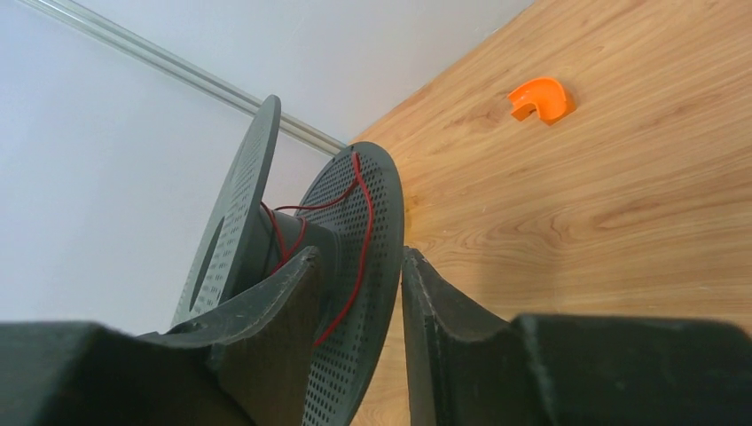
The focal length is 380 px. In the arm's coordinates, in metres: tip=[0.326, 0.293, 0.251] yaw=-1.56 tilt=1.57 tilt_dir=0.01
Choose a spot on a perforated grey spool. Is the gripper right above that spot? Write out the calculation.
Perforated grey spool: pixel (346, 357)
Going straight down, the gripper lands at: (655, 368)
Gap right in the image: about -0.035 m
Gap up in the image: about -0.026 m (measured in the arm's xy plane; from this camera angle, the point appears above the landing spot)
Image right, in the arm's axes = (cos(yaw), sin(yaw)) = (cos(-1.56), sin(-1.56)) = (0.011, -1.000)
Image up, in the arm's axes = (-sin(yaw), cos(yaw)) = (1.000, 0.011)
Move = gap right * image right + gap up * image up = -0.035 * (0.011, -1.000) + (-0.026) * (1.000, 0.011) = (-0.026, 0.035) m
New position = tip + move = (0.326, 0.293) + (-0.026, 0.035) = (0.300, 0.328) m
Distance to move = sqrt((-0.026)^2 + 0.035^2) = 0.044 m
Lined up (within 0.02 m)? 0.044 >= 0.02, so no
